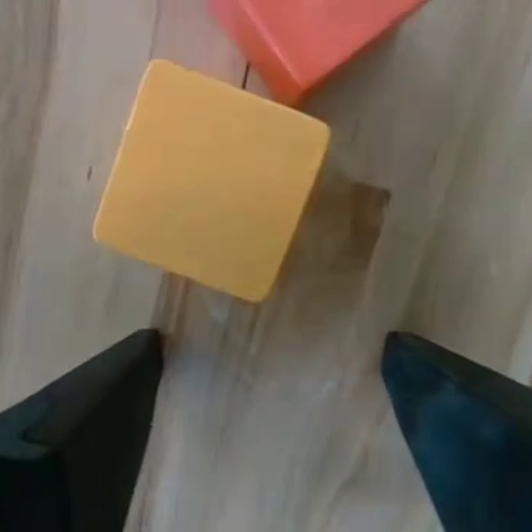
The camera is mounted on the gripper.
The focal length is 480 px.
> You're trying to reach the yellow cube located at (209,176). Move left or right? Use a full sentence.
With the gripper as reference, the yellow cube located at (209,176) sits to the left.
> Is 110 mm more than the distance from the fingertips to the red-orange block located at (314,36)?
Yes
